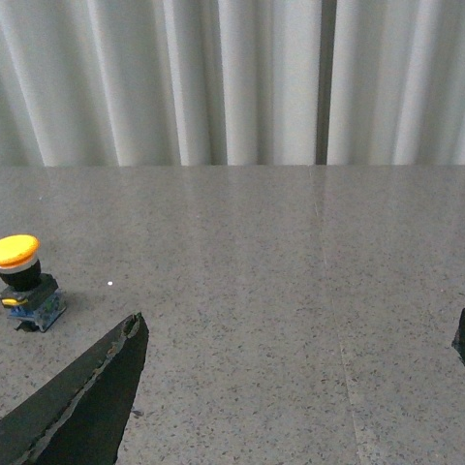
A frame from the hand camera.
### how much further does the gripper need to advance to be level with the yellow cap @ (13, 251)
about 17.9 cm

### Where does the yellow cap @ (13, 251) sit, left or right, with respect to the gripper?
left

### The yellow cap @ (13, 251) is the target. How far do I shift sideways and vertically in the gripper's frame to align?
20.3 cm left and 9.1 cm down

